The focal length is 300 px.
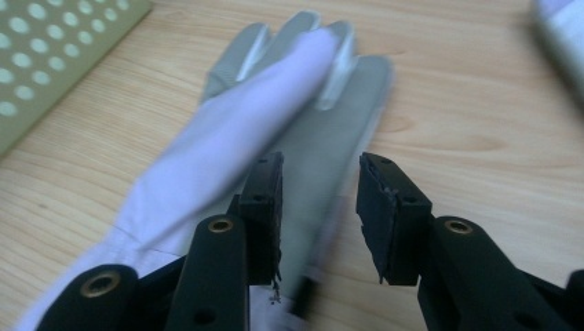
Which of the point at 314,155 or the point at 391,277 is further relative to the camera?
the point at 314,155

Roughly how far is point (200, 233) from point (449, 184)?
14.2 centimetres

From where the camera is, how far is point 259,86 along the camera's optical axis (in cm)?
13.7

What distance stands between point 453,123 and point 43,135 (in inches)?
10.89

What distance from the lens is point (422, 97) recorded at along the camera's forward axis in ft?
0.632

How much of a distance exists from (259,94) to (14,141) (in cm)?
19.3

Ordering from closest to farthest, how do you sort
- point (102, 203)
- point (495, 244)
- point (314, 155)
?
point (495, 244), point (314, 155), point (102, 203)

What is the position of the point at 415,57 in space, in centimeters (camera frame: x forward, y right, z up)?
(21.2, 8.8, 7.7)

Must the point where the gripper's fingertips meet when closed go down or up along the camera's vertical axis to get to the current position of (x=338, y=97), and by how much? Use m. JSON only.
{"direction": "up", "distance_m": 0.046}

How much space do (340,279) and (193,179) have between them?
83mm

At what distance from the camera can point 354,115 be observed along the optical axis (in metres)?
0.166

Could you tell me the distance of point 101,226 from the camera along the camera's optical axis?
0.171 meters

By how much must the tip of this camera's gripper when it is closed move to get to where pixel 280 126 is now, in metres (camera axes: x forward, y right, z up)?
(0.026, -0.014, 0.024)

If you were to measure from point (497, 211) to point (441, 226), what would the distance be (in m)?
0.110

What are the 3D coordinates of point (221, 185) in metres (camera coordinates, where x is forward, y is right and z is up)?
(0.122, -0.029, -0.008)

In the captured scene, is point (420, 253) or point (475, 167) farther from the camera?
point (475, 167)

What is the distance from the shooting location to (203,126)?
13.4cm

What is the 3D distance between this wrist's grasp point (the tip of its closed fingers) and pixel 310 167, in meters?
0.029

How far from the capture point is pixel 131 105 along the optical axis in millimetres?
218

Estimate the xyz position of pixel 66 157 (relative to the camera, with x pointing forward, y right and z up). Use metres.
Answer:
(0.199, -0.151, 0.005)

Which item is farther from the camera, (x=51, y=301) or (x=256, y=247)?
(x=51, y=301)

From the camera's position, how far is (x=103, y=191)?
0.602 feet

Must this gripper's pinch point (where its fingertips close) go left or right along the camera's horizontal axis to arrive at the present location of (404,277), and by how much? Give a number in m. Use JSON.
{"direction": "right", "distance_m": 0.020}

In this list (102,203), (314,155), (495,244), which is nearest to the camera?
(495,244)

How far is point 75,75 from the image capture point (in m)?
0.229

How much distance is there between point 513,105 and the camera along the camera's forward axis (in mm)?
183
